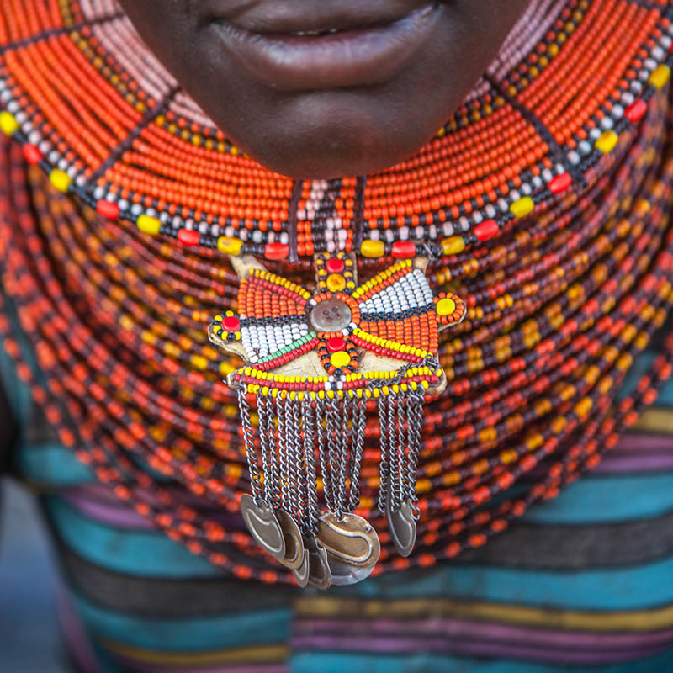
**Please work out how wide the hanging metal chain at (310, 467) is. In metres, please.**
0.002 m.

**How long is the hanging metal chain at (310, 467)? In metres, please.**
0.035 m.

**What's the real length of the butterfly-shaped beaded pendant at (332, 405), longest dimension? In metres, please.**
0.083 m.

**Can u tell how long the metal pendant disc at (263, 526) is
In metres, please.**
0.019 m.

